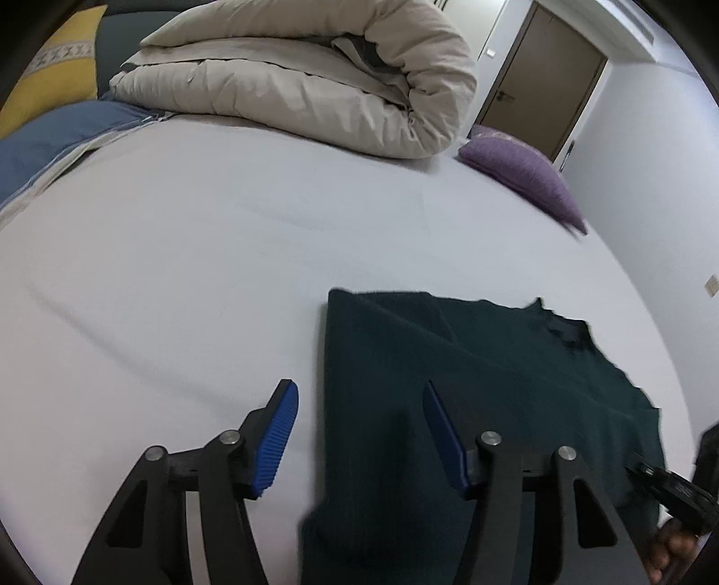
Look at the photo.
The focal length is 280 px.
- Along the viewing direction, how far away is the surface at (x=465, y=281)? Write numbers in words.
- Two hundred sixty-one millimetres.
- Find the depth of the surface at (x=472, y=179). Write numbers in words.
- Five hundred ten millimetres.
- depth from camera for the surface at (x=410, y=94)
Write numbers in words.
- Three hundred fifty-eight millimetres.
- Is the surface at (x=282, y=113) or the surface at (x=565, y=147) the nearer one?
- The surface at (x=282, y=113).
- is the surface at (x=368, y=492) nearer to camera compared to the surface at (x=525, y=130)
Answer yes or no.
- Yes.
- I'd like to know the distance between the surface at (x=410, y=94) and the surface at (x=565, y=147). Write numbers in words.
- Two thousand five hundred thirty-eight millimetres.
